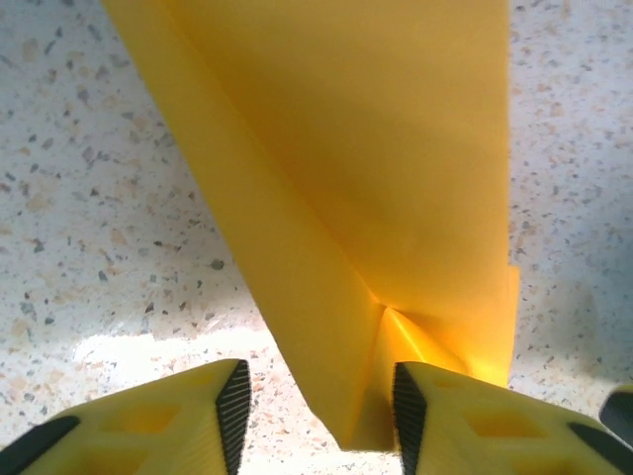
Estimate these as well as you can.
Input: Could you estimate how far the paper plane at x=396, y=148 is from the camera? Report lengths in centimeters. Tell me briefly.
Output: About 11.2 centimetres.
Input: Quick one: depth of the point at x=380, y=35? Report lengths in centimeters. Answer in a sentence.
Output: It's roughly 10.2 centimetres from the lens.
Input: From where this photo was taken, how far away is the point at x=128, y=171? Report lengths in centimeters. Tell me briefly.
Output: Maybe 10.1 centimetres.
Input: The point at x=301, y=171 — depth? Report lengths in centimeters. Tell me briefly.
Output: 10.9 centimetres from the camera.
